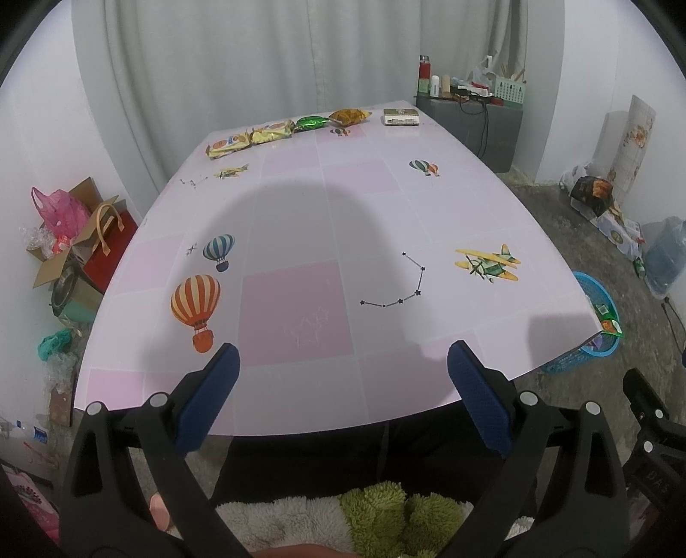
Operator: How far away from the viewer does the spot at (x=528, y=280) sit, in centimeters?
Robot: Somewhere near 21.2 cm.
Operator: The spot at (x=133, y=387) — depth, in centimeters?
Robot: Depth: 17.2 cm.
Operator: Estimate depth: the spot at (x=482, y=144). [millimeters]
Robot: It's 1039 mm away.
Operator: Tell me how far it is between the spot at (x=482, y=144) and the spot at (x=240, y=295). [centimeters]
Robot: They're about 128.7 cm apart.
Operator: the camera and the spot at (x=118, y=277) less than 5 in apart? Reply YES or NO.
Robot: NO.
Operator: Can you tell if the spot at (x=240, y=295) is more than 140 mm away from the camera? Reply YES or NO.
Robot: YES.
